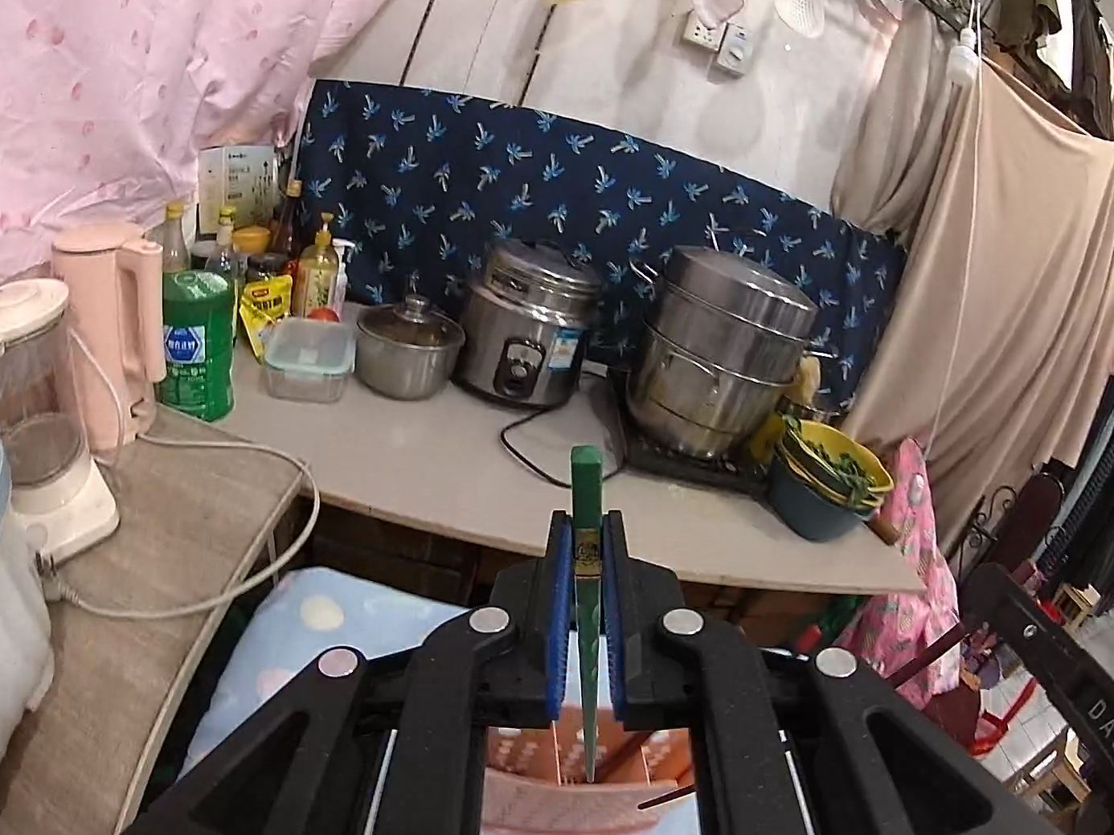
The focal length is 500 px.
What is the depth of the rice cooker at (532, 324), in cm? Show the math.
Actual size ≈ 22.2 cm
Opposite edges: (464, 306), (589, 339)
Apparent size = sqrt((589 - 464)^2 + (339 - 306)^2) = 129 px
Depth = focal length * actual size / apparent size = 500 * 22.2 / 129 = 86.0 cm
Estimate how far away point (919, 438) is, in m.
1.088
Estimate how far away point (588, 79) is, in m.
0.953
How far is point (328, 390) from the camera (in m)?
0.677
